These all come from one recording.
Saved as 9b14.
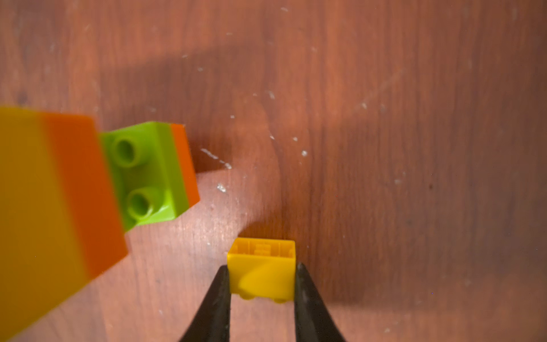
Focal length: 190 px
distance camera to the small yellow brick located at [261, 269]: 83 mm
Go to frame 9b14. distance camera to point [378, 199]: 89 mm
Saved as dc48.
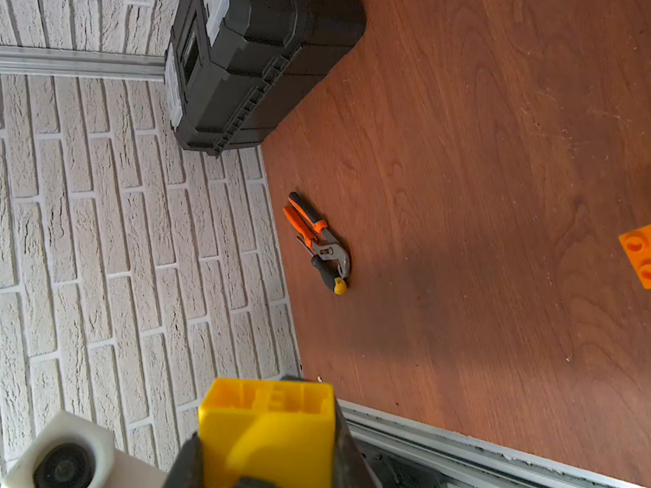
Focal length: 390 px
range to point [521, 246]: 383 mm
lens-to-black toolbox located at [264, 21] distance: 450 mm
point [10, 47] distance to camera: 655 mm
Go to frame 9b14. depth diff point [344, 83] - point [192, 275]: -23 mm
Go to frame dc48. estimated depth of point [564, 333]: 361 mm
